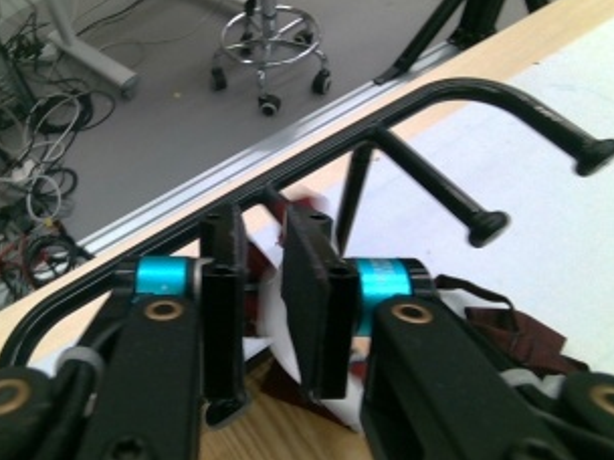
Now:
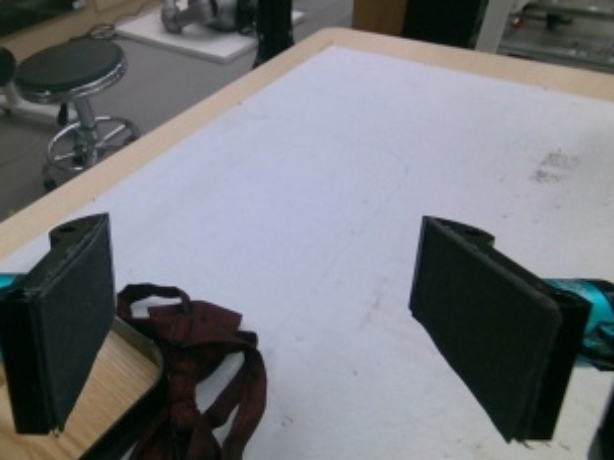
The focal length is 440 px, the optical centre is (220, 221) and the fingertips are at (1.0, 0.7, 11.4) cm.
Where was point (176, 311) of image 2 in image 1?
[500, 320]
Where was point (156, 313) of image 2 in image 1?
[473, 315]
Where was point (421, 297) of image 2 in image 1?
out of view
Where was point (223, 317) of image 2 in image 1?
[545, 335]
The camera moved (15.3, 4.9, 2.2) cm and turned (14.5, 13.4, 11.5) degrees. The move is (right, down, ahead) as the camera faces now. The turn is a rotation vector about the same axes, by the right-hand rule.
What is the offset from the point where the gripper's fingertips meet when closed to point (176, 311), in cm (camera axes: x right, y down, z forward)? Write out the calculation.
Same point in image 1: (500, 320)
Lens distortion: small
Corrected for the turn = (500, 320) rotated by (-14.5, -13.4, -11.5) degrees = (410, 379)
Parallax in x = 410 - 176 = 234 px
Pixels from centre = 410 - 220 = 190 px
Depth = (focal length * move right - pixels from centre * move ahead) / parallax = (440 * 15.3 - 190 * 2.2) / 234 = (6732 - 418) / 234 = 6314 / 234 = 27.0 cm
Right of the camera = (x - centre x) * depth / focal length = (176 - 220) * 27.0 / 440 = -2.7 cm
Down from the camera = (y - centre y) * depth / focal length = (311 - 221) * 27.0 / 440 = 5.5 cm
From the fingertips = (right, down, depth) - fingertips = (-2.7, 5.5, 27.0) - (1.0, 0.7, 11.4) = (-3.7, 4.8, 15.6) cm
Is that point where the fingertips would close? no
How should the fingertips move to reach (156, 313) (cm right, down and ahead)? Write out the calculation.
Same point in image 1: (473, 315)
Lens distortion: small
Corrected for the turn = (473, 315) rotated by (-14.5, -13.4, -11.5) degrees = (387, 380)
Parallax in x = 387 - 156 = 231 px
Pixels from centre = 387 - 220 = 167 px
Depth = (focal length * move right - pixels from centre * move ahead) / parallax = (440 * 15.3 - 167 * 2.2) / 231 = (6732 - 367.4) / 231 = 6364.6 / 231 = 27.6 cm
Right of the camera = (x - centre x) * depth / focal length = (156 - 220) * 27.6 / 440 = -4.0 cm
Down from the camera = (y - centre y) * depth / focal length = (313 - 221) * 27.6 / 440 = 5.8 cm
From the fingertips = (right, down, depth) - fingertips = (-4.0, 5.8, 27.6) - (1.0, 0.7, 11.4) = (-5.0, 5.1, 16.2) cm
Is that point where the fingertips would close? no
